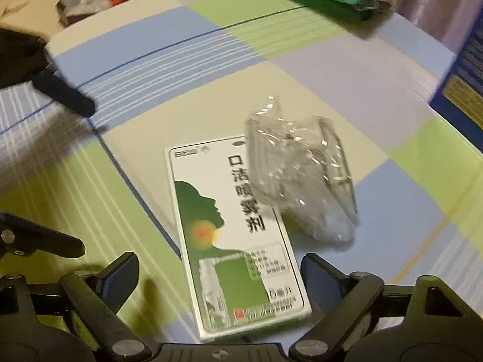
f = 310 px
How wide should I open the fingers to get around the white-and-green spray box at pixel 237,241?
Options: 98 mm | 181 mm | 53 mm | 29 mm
53 mm
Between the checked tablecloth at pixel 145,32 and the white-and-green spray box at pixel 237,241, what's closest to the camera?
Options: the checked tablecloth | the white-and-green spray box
the white-and-green spray box
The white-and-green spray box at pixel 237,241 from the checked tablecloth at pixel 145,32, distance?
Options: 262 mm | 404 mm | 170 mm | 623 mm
262 mm
